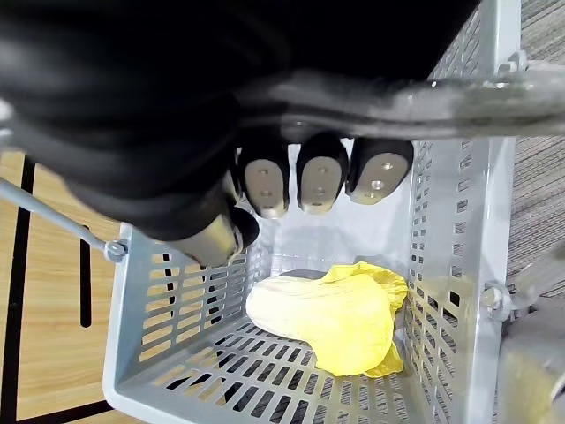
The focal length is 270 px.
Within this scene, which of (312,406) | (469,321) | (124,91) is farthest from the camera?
(312,406)

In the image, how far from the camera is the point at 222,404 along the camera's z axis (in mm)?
222

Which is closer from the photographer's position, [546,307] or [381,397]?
[546,307]

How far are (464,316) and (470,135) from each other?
0.11 m

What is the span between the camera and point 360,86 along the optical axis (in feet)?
0.20

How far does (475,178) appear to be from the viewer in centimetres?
13.4

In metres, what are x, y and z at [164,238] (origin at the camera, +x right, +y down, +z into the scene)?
(-0.032, 0.004, 0.077)

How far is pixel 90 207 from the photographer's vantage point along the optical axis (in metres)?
0.06

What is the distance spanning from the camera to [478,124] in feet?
0.20

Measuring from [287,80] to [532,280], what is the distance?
5.25 inches

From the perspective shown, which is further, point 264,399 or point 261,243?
point 261,243

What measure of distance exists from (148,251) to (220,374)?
0.14m

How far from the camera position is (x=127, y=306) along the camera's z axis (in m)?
0.23

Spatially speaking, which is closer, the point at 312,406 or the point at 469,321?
the point at 469,321

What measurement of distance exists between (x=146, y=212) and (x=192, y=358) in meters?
0.26

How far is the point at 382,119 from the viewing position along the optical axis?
65mm

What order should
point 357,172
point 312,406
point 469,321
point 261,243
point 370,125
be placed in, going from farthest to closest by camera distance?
1. point 261,243
2. point 312,406
3. point 469,321
4. point 357,172
5. point 370,125

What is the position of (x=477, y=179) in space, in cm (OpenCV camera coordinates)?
(10.1, -2.1, 13.3)

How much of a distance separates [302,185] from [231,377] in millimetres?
229

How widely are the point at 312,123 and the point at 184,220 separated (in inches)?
1.65

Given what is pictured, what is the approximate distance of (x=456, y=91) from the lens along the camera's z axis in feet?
0.19

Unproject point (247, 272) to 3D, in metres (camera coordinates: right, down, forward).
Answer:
(-0.040, 0.073, 0.387)

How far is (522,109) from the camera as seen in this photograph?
0.185ft
